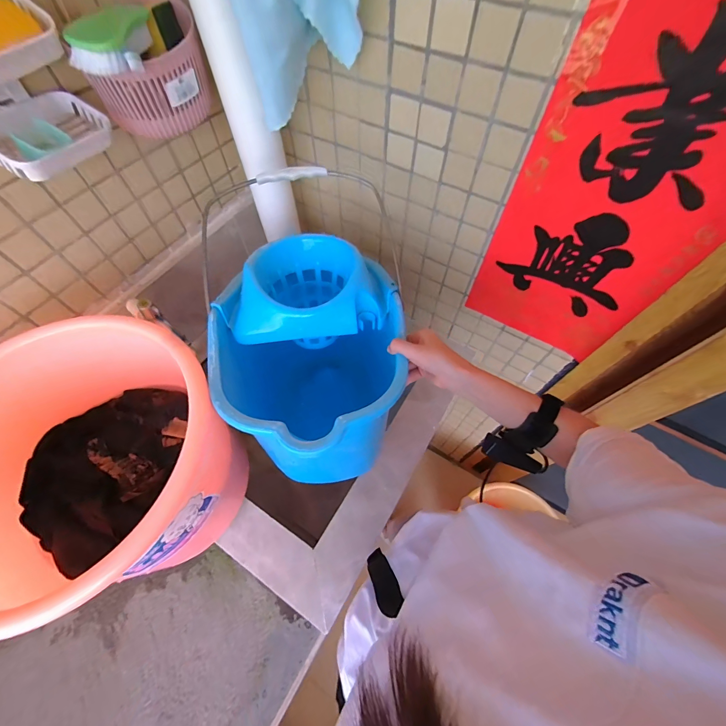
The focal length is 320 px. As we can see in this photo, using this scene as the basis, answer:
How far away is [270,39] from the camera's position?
0.381 m

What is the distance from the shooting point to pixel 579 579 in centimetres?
20.9

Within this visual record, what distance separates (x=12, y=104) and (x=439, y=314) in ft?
2.376

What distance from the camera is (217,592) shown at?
625mm

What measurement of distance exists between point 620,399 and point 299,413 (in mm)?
659

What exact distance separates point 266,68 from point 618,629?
0.621 metres

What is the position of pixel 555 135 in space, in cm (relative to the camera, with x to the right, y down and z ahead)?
(23.3, -27.6, 39.1)

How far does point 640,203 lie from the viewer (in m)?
0.396

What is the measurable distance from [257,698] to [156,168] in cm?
91.6

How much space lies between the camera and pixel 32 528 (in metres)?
0.469

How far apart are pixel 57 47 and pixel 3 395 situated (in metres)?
0.442

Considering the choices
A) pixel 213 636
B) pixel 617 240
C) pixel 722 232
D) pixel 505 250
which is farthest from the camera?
pixel 213 636

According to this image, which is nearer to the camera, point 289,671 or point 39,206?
point 39,206

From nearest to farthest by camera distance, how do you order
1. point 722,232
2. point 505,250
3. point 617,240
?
point 722,232
point 617,240
point 505,250

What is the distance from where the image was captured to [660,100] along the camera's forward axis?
1.060 ft

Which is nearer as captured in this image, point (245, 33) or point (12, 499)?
point (245, 33)

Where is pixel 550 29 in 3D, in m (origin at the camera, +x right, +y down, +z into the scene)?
(0.194, -0.344, 0.333)

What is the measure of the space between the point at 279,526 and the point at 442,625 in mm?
411

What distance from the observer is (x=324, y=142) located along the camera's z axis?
579 millimetres

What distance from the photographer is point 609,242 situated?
0.444m

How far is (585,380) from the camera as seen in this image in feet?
2.165

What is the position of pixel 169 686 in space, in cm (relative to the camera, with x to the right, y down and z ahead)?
(-33.3, 55.8, 56.2)
